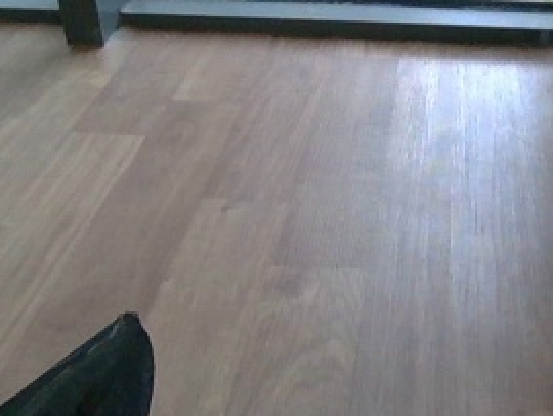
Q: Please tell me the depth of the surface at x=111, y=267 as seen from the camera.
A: 0.91 meters
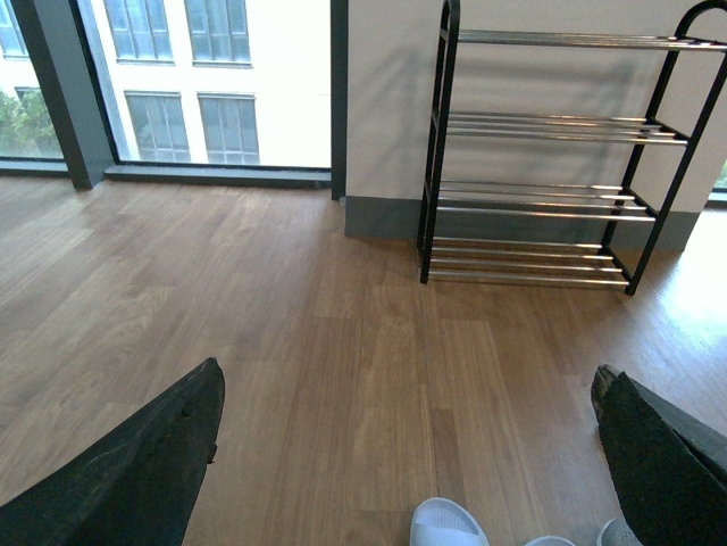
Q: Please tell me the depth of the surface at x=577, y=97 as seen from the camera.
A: 0.98 meters
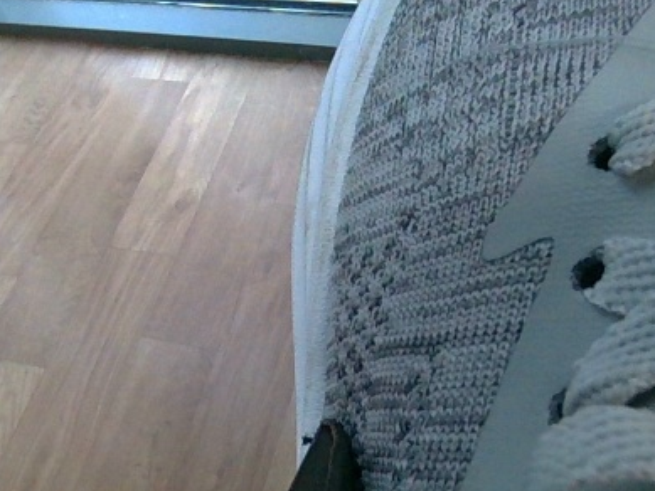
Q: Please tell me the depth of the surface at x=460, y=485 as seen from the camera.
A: 0.07 meters
